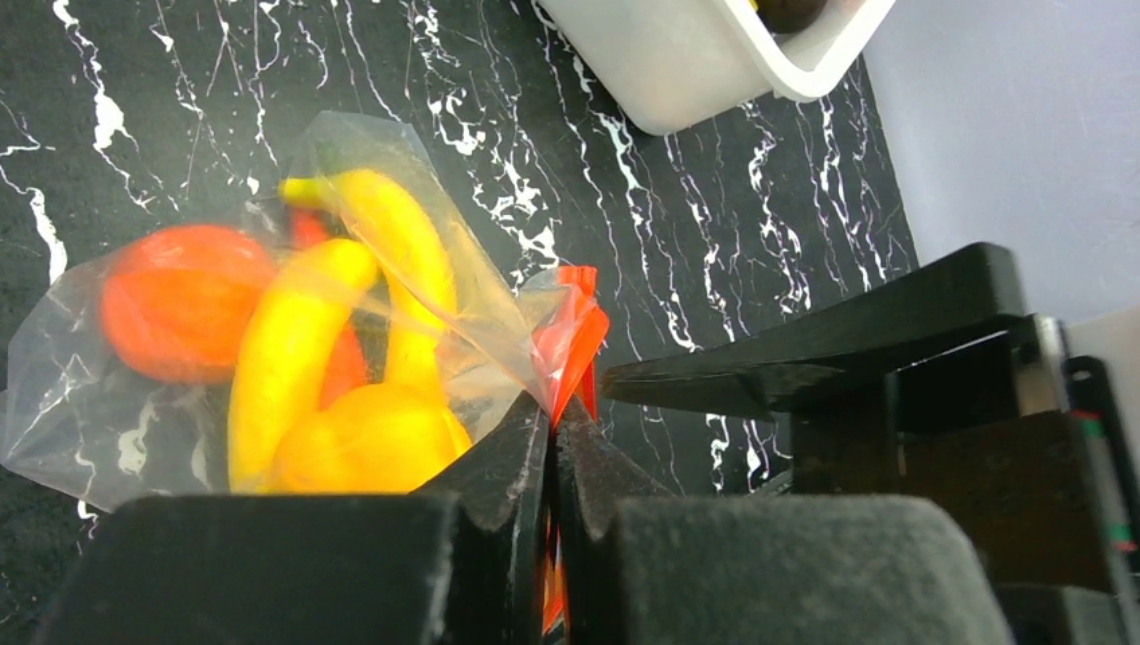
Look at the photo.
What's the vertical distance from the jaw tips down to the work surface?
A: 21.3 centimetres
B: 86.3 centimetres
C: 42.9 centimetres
A

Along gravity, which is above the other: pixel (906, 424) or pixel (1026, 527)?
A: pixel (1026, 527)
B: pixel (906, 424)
A

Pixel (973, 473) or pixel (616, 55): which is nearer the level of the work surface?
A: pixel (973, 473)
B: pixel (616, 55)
B

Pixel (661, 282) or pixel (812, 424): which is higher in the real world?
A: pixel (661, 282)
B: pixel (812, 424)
B

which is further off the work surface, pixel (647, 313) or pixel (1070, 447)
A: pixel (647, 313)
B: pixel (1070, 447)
B

